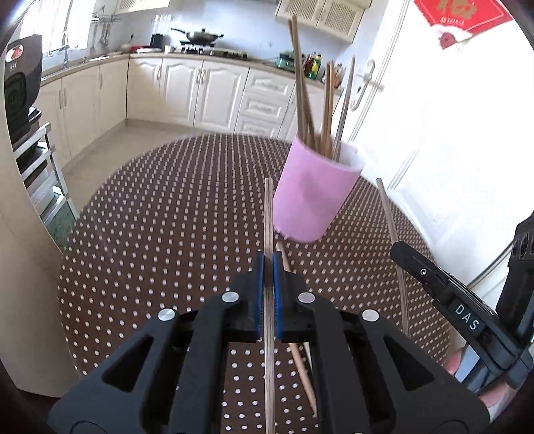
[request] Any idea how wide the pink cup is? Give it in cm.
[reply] Around 7.9cm
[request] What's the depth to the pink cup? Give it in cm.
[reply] Around 20.7cm
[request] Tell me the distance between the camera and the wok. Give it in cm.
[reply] Around 134.8cm
